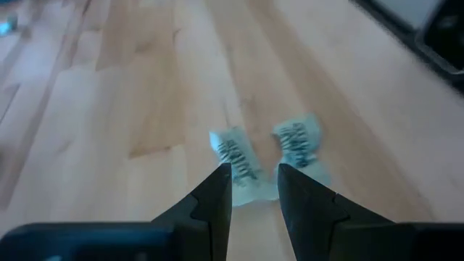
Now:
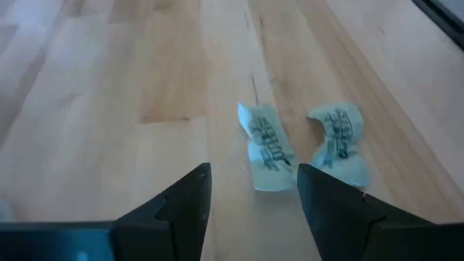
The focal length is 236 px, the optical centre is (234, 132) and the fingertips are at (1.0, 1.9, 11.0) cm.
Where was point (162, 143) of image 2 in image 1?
[148, 174]
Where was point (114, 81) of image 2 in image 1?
[104, 123]
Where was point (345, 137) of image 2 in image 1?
[303, 148]
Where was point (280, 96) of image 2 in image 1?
[248, 116]
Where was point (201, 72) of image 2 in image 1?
[179, 104]
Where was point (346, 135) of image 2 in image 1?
[303, 146]
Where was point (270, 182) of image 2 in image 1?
[237, 197]
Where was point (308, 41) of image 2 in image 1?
[271, 61]
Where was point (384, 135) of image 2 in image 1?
[341, 140]
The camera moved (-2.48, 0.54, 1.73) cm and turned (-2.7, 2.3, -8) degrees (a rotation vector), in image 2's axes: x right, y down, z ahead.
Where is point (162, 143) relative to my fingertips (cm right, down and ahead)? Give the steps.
In image 1: (148, 174)
Lens distortion: small
Corrected for the turn = (148, 174) rotated by (2.7, -2.3, 8) degrees = (133, 150)
Disparity in x = 133 - 162 = -29 px
Pixels from centre = 133 - 234 = -101 px
Depth = (focal length * move right - pixels from centre * move ahead) / disparity = (236 * (-2.48) - (-101) * 1.73) / (-29) = (-585.28 - (-174.73)) / (-29) = -410.55 / (-29) = 14.2 cm
Right of the camera = (x - centre x) * depth / focal length = (162 - 234) * 14.2 / 236 = -4.3 cm
Down from the camera = (y - centre y) * depth / focal length = (143 - 132) * 14.2 / 236 = 0.7 cm
Offset = (right, down, depth) - fingertips = (-4.3, 0.7, 14.2) - (1.0, 1.9, 11.0) = (-5.3, -1.2, 3.2) cm
Between the fingers? no
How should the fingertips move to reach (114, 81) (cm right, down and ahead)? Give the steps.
In image 1: (104, 123)
Lens distortion: small
Corrected for the turn = (104, 123) rotated by (2.7, -2.3, 8) degrees = (94, 92)
Disparity in x = 94 - 114 = -20 px
Pixels from centre = 94 - 234 = -140 px
Depth = (focal length * move right - pixels from centre * move ahead) / disparity = (236 * (-2.48) - (-140) * 1.73) / (-20) = (-585.28 - (-242.2)) / (-20) = -343.08 / (-20) = 17.2 cm
Right of the camera = (x - centre x) * depth / focal length = (114 - 234) * 17.2 / 236 = -8.7 cm
Down from the camera = (y - centre y) * depth / focal length = (81 - 132) * 17.2 / 236 = -3.7 cm
Offset = (right, down, depth) - fingertips = (-8.7, -3.7, 17.2) - (1.0, 1.9, 11.0) = (-9.7, -5.6, 6.2) cm
Between the fingers? no
